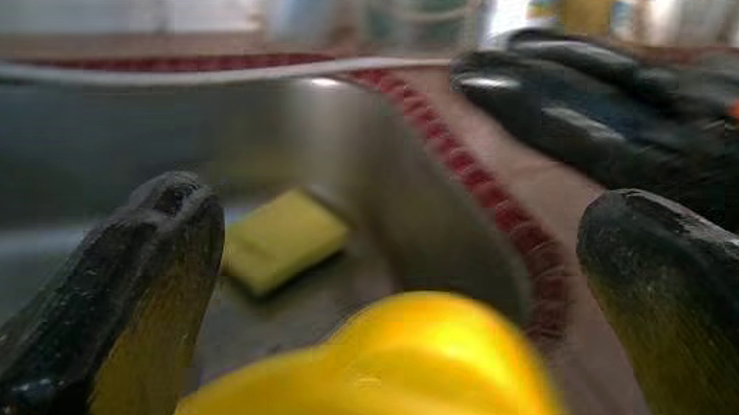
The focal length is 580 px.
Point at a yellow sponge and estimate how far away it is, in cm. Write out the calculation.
Pixel: (290, 233)
Edges: (229, 271), (327, 212)
Span in the image = sqrt((327 - 229)**2 + (271 - 212)**2) = 114 px
Actual span ~ 9.7 cm
Depth = focal length * actual span / span in the image = 580 * 9.7 / 114 = 49.4 cm
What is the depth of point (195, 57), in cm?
46.3
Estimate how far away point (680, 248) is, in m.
0.08
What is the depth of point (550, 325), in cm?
23.8
